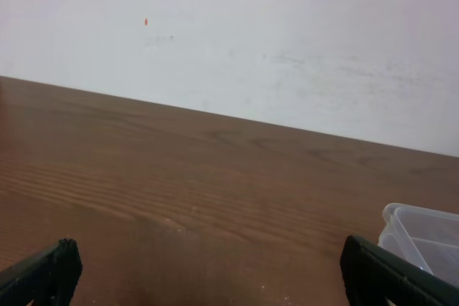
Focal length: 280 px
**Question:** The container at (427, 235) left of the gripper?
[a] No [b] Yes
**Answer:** a

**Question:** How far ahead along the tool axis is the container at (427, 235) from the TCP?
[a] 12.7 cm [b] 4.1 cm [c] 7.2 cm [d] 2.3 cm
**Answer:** a

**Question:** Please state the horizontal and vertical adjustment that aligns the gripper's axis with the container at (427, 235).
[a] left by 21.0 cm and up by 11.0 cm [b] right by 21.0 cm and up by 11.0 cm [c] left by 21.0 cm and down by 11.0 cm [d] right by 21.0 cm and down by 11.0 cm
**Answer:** d

